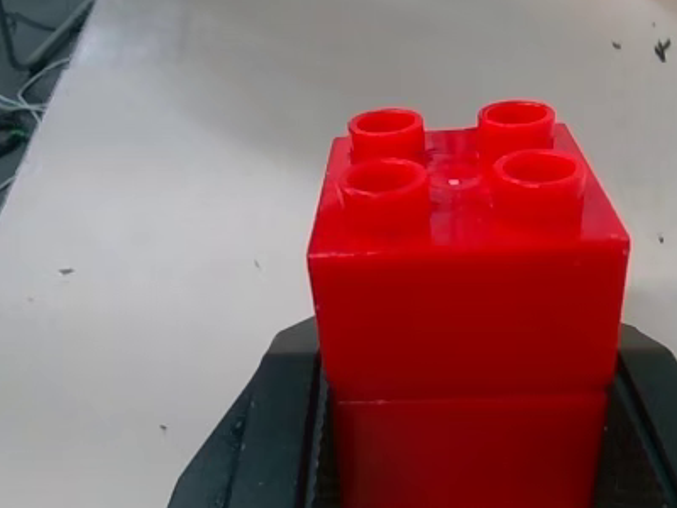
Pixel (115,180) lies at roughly 14.4 cm from the camera.
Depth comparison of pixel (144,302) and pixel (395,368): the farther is pixel (144,302).
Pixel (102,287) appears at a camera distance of 12.5 cm.
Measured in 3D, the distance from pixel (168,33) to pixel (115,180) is 5.6 cm.
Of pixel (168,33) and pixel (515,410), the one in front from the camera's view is pixel (515,410).
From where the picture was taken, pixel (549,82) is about 14.9 cm away.
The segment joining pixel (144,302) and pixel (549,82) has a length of 9.8 cm.
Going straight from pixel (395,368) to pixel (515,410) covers 1.4 cm.
